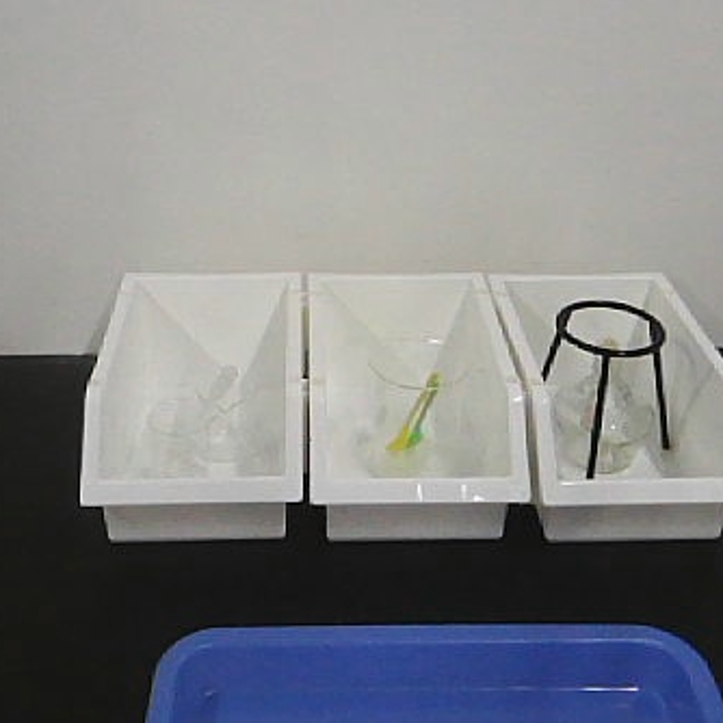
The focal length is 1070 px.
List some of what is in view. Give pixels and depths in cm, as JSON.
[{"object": "black wire tripod stand", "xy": [563, 338], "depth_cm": 92.5}, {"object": "yellow green dropper", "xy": [410, 438], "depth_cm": 85.6}, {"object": "glassware in left bin", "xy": [182, 436], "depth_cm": 87.8}, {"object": "glass flask in right bin", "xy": [622, 408], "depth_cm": 84.8}, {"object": "glass beaker in middle bin", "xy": [408, 386], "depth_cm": 93.8}]
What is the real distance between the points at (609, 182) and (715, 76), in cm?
12.7
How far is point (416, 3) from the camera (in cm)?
89.0
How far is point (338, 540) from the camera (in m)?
0.78
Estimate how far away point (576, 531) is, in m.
0.78
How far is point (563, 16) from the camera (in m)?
0.90
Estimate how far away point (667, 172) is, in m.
0.96
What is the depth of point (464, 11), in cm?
89.4
